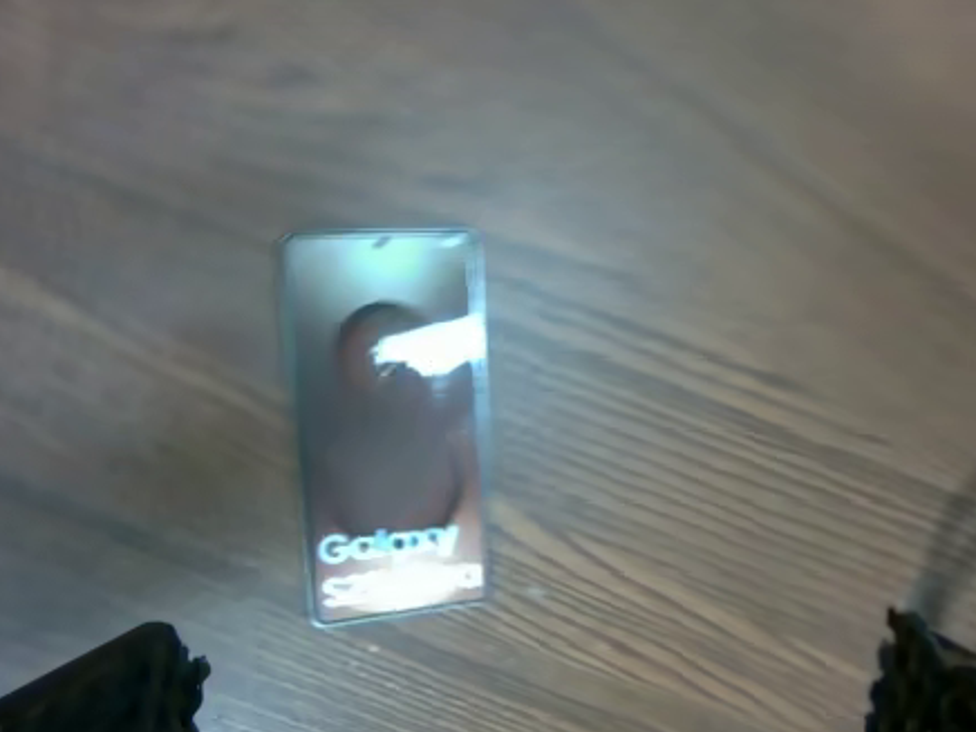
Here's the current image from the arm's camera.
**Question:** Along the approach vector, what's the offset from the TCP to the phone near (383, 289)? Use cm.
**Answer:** Approx. 21.7 cm.

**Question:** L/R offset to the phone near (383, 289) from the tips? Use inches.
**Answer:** For the phone near (383, 289): 2.5 in left.

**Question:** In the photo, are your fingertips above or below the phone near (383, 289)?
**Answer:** The fingertips appear below the phone near (383, 289) in the photo.

